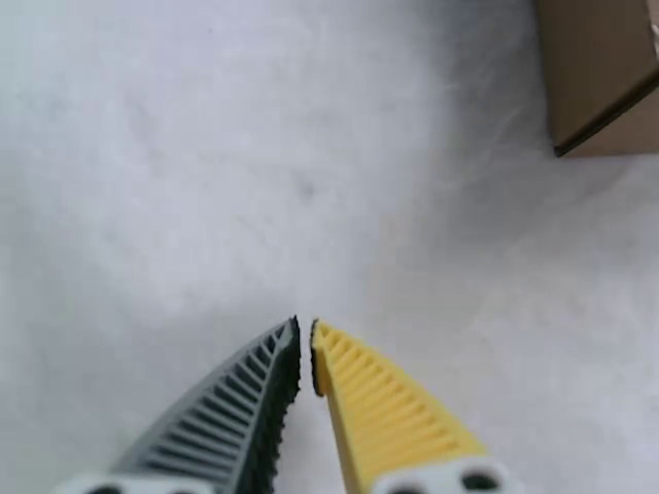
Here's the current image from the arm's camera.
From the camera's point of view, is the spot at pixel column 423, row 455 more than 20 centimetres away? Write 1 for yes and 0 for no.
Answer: 0
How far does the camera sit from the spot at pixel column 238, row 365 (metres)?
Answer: Estimated at 0.109 metres.
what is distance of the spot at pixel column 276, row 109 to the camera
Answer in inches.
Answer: The depth is 6.4 inches.
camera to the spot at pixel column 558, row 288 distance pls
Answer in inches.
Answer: Roughly 5.9 inches from the viewpoint.
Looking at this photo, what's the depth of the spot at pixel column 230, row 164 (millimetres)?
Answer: Somewhere near 160 millimetres.
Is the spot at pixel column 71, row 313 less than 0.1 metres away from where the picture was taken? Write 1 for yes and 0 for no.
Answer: 0
